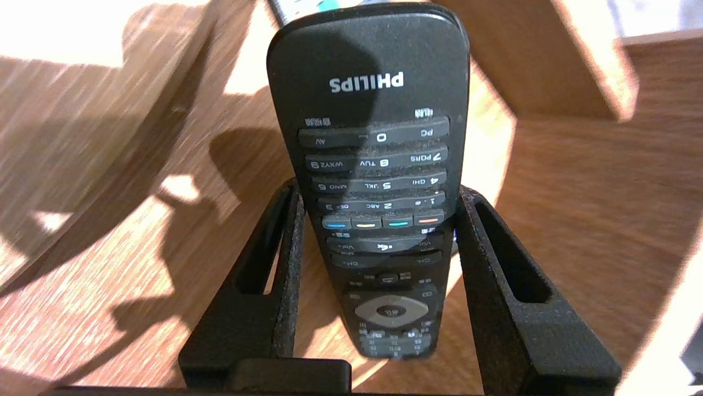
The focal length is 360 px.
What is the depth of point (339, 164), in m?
0.088
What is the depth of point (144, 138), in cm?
14.4
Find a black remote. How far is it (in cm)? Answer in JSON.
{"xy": [373, 110], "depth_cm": 7.8}
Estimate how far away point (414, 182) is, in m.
0.091
